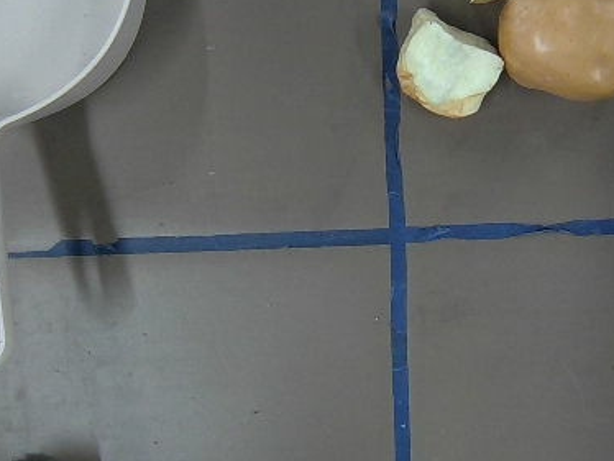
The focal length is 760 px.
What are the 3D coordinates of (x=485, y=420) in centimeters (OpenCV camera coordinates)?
(11.4, 12.1, 47.6)

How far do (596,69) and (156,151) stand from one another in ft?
0.863

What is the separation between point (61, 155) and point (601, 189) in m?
0.334

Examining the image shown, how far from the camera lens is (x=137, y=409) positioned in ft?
1.594

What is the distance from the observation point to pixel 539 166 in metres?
0.470

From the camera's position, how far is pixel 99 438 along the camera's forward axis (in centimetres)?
48.8

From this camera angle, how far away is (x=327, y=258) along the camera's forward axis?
0.478 metres

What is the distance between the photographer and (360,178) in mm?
475

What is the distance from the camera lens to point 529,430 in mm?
475

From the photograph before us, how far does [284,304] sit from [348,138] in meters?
0.110

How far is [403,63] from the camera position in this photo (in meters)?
0.450

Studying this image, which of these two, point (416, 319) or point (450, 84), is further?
point (416, 319)

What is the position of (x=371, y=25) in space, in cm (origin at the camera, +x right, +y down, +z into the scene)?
(3.9, -12.4, 47.2)

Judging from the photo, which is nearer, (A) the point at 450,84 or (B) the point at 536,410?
(A) the point at 450,84

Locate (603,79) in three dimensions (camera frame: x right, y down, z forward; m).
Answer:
(0.167, -0.085, 0.433)

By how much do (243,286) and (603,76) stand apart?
245 mm

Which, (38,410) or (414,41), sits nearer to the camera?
(414,41)

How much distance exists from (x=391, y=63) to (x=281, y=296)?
15.8 centimetres

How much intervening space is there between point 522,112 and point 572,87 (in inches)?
1.45

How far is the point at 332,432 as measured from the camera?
48.1cm

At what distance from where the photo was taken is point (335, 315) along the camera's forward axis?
0.478m
